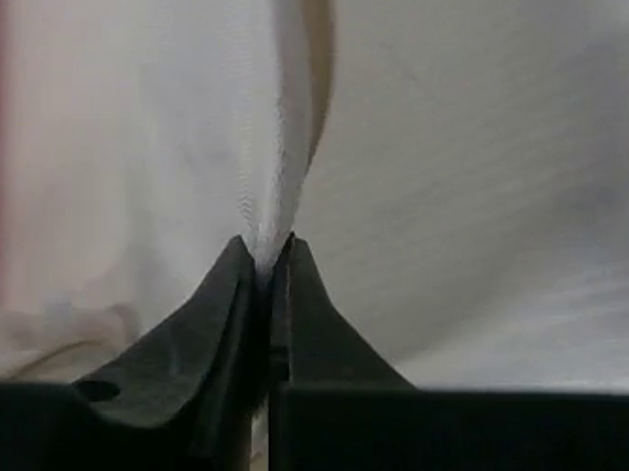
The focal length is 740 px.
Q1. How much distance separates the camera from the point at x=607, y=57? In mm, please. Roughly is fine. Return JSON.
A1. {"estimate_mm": 151}

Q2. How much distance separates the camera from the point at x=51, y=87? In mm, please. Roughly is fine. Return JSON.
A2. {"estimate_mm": 348}

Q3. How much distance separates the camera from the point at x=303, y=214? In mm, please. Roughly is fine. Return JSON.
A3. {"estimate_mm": 226}

